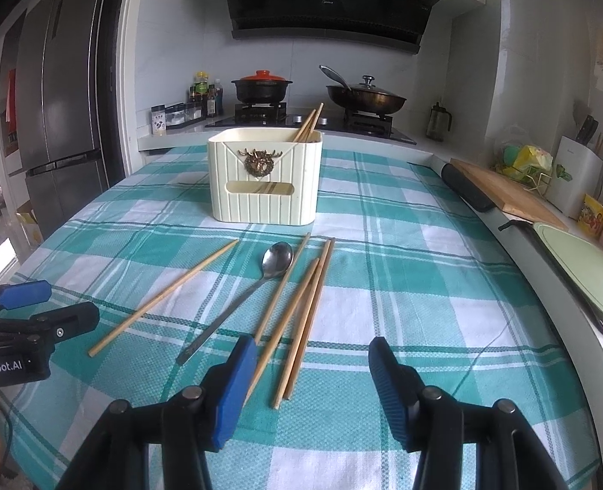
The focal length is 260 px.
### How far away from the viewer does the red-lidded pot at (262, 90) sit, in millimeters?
901 mm

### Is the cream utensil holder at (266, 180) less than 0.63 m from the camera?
yes

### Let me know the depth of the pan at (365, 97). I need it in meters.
0.821 m

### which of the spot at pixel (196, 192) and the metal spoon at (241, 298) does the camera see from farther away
the spot at pixel (196, 192)

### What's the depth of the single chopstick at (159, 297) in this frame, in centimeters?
24.9 cm

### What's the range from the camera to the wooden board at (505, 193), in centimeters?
42.1 cm

